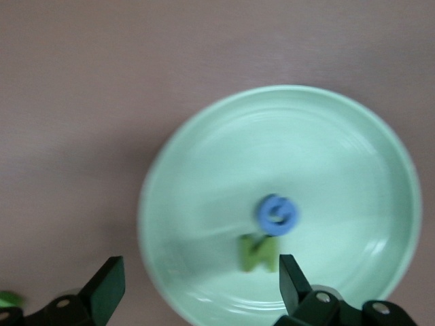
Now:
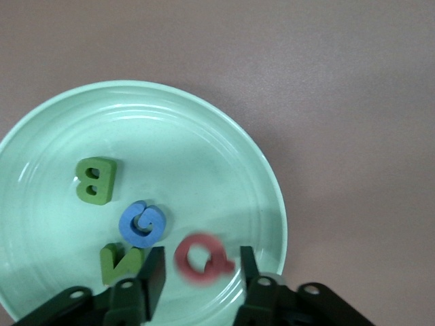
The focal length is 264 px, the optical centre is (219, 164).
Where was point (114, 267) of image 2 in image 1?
[251, 255]
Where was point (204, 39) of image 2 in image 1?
[335, 41]
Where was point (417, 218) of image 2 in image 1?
out of view
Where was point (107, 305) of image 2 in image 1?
on the gripper
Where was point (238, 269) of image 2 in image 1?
[364, 250]
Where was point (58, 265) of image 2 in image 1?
[199, 256]
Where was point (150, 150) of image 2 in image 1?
[286, 146]
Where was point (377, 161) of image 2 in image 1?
out of view
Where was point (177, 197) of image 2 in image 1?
[309, 188]
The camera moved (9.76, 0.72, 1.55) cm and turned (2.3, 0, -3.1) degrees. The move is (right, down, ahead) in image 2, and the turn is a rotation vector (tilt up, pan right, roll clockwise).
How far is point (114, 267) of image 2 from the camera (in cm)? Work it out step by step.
Same point in image 1: (251, 255)
Lens distortion: small
Without the rotation = (251, 255) rotated by (-2.3, 0, 3.1) degrees = (246, 269)
Shift in x = 246 − 114 = 132 px
Pixels from centre = 246 − 219 = 27 px
Depth = (focal length × move right − pixels from centre × move ahead) ÷ shift = (264 × 9.76 − 27 × 1.55) ÷ 132 = (2576.64 − 41.85) ÷ 132 = 2534.79 ÷ 132 = 19.2 cm
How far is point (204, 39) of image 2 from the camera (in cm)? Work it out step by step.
Same point in image 1: (335, 41)
Lens distortion: small
Without the rotation = (335, 41) rotated by (-2.3, 0, 3.1) degrees = (339, 60)
Shift in x = 339 − 204 = 135 px
Pixels from centre = 339 − 219 = 120 px
Depth = (focal length × move right − pixels from centre × move ahead) ÷ shift = (264 × 9.76 − 120 × 1.55) ÷ 135 = (2576.64 − 186) ÷ 135 = 2390.64 ÷ 135 = 17.7 cm
